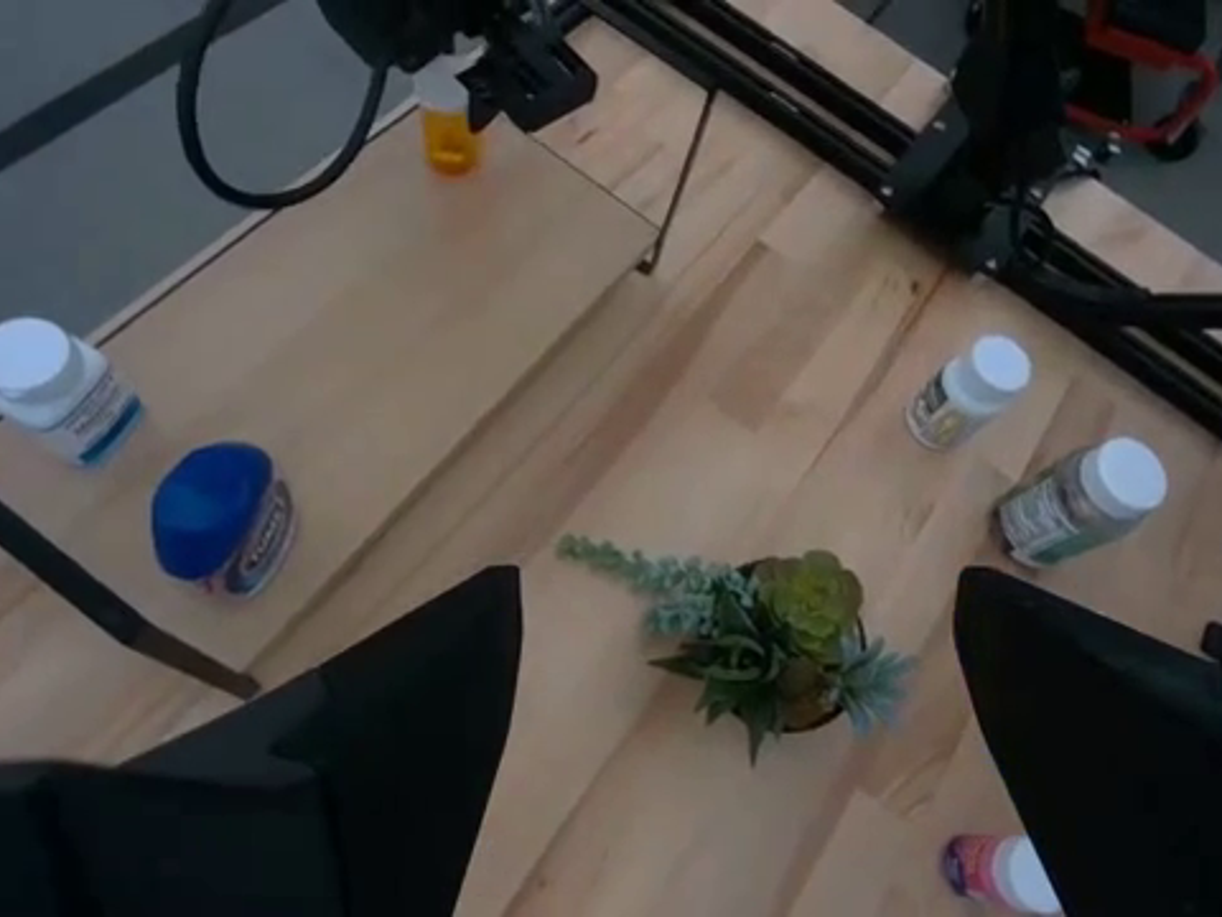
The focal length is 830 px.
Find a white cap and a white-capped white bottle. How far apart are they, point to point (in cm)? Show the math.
White cap: pixel (1123, 475), depth: about 52.0 cm
White-capped white bottle: pixel (54, 390), depth: about 39.1 cm
Difference across the image: about 58.4 cm
Depth difference = 52.0 - 39.1 = 12.9 cm
Distance = sqrt(difference across the image^2 + depth difference^2) = sqrt(58.4^2 + 12.9^2) = 59.8 cm
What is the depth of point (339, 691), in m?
0.07
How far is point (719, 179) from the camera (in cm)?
69.5
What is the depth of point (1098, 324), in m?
0.70
